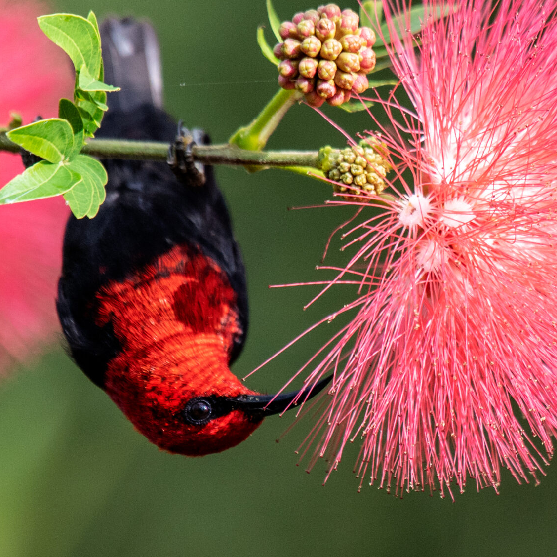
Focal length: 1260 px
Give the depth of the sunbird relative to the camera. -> 26.8 centimetres
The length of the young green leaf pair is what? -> 3.4 centimetres
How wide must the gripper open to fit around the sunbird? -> 4.0 centimetres
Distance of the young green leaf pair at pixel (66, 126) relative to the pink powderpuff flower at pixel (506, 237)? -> 8.9 centimetres
